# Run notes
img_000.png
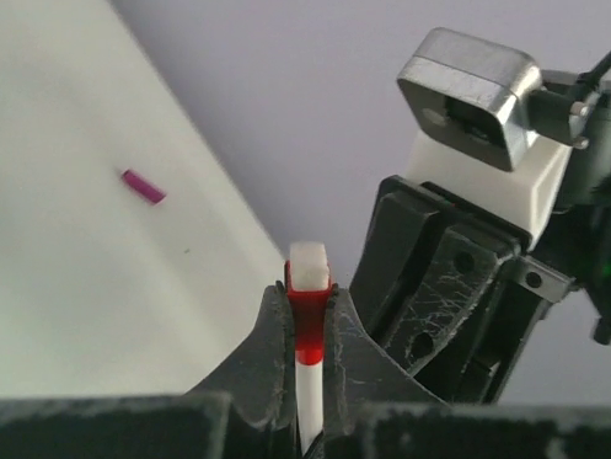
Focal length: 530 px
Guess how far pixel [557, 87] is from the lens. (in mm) 181 millimeters
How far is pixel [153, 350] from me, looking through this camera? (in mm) 386 millimeters
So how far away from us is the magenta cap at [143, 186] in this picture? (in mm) 476 millimeters
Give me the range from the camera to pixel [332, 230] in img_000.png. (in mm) 691 millimeters
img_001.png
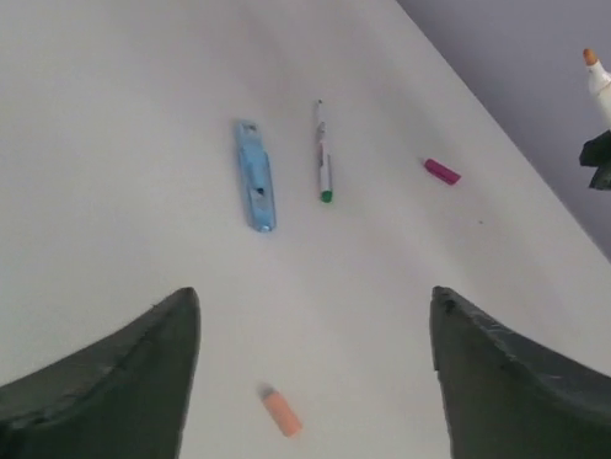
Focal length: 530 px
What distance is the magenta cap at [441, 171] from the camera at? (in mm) 580 millimeters
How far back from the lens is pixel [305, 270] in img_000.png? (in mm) 130 millimeters
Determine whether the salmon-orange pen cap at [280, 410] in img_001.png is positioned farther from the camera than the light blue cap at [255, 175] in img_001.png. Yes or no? no
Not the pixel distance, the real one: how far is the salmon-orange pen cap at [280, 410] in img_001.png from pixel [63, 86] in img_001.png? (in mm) 314 millimeters
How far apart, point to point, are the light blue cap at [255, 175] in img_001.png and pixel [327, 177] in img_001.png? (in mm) 75 millimeters
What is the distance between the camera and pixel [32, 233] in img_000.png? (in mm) 355 millimeters
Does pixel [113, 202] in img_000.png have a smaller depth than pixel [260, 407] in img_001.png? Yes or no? no
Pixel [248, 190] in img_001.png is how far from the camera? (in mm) 455 millimeters
